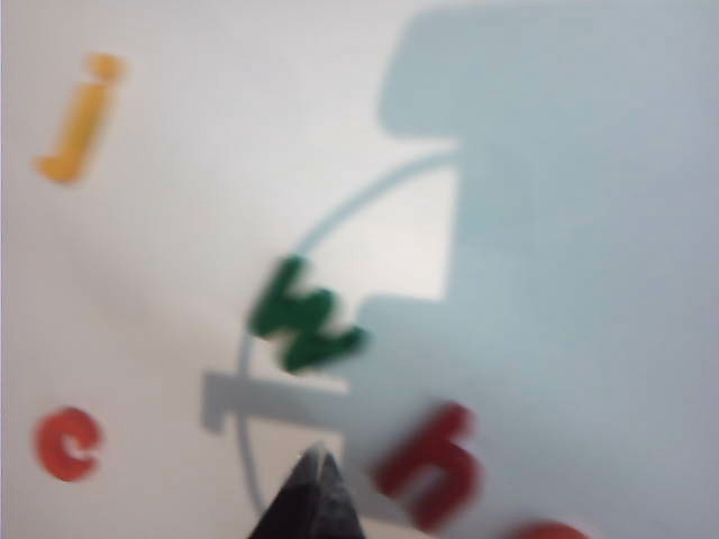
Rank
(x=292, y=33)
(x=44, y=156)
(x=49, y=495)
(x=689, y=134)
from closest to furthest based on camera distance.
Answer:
1. (x=689, y=134)
2. (x=292, y=33)
3. (x=44, y=156)
4. (x=49, y=495)

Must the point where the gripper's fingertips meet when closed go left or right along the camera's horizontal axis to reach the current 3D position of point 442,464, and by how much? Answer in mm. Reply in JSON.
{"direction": "right", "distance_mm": 29}

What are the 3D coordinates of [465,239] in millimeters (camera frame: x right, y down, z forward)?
(24, -7, 125)

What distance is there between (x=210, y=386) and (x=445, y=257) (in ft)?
0.263

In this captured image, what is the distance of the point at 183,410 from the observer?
156mm

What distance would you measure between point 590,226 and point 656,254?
0.015 metres

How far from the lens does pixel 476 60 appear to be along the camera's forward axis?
0.119 metres

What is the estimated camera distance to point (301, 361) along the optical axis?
0.462ft

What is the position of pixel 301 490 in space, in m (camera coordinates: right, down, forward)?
(-0.011, 0.036, 0.084)

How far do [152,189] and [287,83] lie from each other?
0.051m

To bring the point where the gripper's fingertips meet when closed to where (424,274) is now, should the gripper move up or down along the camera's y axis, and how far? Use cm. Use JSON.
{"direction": "up", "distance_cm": 3.5}

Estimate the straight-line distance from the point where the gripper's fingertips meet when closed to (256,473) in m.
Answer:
0.066

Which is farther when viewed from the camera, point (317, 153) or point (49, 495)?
point (49, 495)

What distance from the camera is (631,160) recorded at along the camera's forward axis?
0.370 ft

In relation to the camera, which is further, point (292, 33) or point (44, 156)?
point (44, 156)

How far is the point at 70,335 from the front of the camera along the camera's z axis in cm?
16.5

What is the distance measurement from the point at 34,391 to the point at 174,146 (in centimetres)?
10.0

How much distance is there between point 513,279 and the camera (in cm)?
12.3

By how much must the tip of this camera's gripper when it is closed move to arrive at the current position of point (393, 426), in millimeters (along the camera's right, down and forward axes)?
(16, 5, 41)

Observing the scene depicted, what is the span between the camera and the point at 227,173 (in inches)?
5.56

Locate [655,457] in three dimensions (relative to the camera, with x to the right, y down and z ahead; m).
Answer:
(0.068, 0.044, 0.120)

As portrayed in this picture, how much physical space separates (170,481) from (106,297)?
0.061 metres

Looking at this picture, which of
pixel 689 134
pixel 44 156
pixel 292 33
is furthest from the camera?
pixel 44 156

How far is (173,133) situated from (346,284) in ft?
0.215

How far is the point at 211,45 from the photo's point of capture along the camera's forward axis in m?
0.138

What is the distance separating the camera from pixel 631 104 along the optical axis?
0.366 feet

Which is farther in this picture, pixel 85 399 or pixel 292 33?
pixel 85 399
